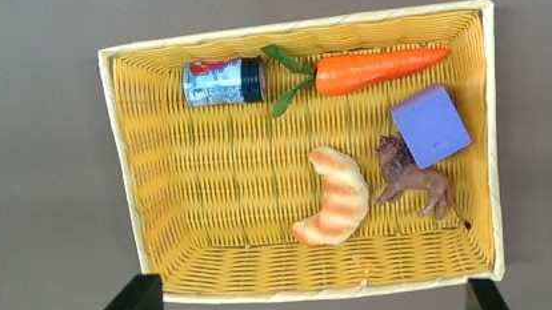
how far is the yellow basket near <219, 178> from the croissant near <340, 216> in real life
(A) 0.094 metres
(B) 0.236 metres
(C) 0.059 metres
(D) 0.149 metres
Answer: (D)
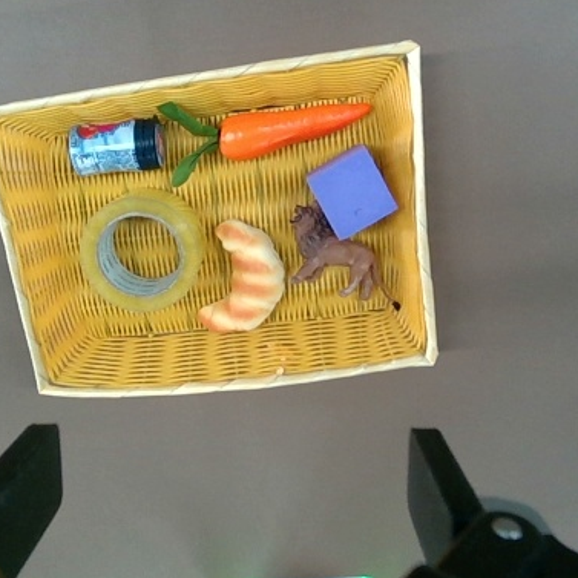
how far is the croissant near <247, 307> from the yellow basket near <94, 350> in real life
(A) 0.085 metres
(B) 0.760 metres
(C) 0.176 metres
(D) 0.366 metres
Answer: (C)
